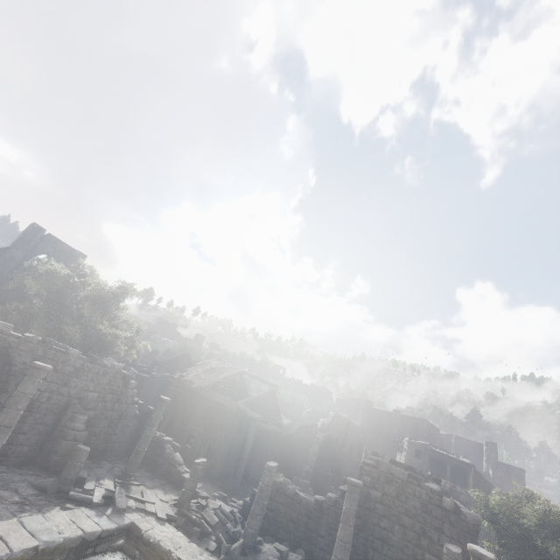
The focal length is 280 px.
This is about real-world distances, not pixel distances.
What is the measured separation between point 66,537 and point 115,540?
7.53 feet

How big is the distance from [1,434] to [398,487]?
1534 centimetres

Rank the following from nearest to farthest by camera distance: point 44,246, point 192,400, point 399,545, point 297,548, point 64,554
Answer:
1. point 64,554
2. point 399,545
3. point 297,548
4. point 192,400
5. point 44,246

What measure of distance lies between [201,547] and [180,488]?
5341mm

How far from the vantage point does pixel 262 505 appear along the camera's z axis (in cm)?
1148

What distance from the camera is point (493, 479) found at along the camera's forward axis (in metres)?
40.5

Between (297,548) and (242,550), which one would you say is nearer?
(242,550)

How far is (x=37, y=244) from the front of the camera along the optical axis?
30203mm

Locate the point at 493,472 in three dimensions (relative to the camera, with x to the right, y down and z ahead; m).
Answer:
(31.25, 28.06, 40.91)

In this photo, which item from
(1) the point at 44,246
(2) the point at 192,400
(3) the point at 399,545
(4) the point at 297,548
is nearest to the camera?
(3) the point at 399,545

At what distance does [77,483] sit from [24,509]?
8.87 feet

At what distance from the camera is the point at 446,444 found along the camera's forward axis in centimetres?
5225

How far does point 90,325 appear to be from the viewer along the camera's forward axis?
2084 centimetres

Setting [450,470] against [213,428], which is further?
[450,470]

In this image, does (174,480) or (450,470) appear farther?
(450,470)

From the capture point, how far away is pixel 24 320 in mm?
24172

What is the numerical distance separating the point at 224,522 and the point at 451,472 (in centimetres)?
3453

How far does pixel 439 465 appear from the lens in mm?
34625

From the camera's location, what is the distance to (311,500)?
13.3 metres

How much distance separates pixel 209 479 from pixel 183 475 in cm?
734

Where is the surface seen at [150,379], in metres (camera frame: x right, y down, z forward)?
(-12.67, 9.75, 27.48)

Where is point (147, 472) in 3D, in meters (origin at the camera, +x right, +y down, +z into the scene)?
(-7.43, 10.77, 15.70)

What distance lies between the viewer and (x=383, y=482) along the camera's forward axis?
12.9 meters
